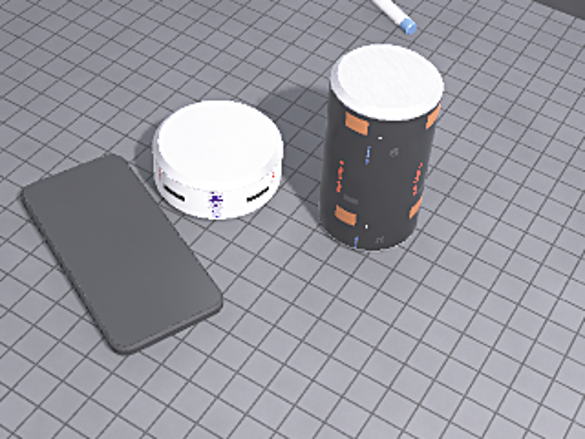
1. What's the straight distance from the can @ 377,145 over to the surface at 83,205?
8 inches
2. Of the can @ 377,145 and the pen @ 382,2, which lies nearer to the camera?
The can
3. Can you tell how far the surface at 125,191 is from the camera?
26 inches
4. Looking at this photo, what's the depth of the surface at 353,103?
22 inches
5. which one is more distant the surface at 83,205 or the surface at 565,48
The surface at 565,48
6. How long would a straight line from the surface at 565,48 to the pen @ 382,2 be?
6 inches
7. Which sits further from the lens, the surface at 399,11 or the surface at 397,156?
The surface at 399,11
